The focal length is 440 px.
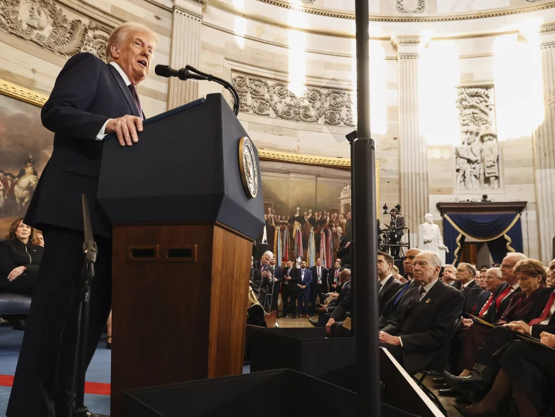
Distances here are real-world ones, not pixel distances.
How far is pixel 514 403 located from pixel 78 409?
2.91 metres

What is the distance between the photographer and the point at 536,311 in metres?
3.75

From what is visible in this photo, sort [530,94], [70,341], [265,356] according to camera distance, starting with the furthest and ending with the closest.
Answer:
[530,94]
[265,356]
[70,341]

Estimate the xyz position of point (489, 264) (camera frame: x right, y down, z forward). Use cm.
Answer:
(603, 160, 1274)

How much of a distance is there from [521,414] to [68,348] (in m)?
2.54

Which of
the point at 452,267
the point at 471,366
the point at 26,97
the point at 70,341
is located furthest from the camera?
the point at 26,97

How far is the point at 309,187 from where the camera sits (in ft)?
39.9

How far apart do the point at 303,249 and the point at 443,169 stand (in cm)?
485

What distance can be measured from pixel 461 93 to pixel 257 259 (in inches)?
384

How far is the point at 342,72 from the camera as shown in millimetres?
13442

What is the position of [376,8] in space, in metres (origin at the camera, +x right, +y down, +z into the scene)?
(3.03, -6.14, 13.94)

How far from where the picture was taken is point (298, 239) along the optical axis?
11.9 metres

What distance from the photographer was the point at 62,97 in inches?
63.7

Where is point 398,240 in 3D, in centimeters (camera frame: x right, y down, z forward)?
(301, 81, 1113)

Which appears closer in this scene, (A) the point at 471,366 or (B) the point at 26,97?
(A) the point at 471,366

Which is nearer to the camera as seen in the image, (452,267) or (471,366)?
(471,366)

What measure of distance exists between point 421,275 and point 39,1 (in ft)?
29.3

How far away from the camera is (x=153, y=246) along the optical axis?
1.37 meters

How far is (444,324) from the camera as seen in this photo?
344 centimetres

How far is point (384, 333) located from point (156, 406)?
9.64 feet

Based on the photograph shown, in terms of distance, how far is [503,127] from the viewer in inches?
521

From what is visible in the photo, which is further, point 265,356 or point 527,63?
point 527,63

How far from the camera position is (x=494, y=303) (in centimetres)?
477
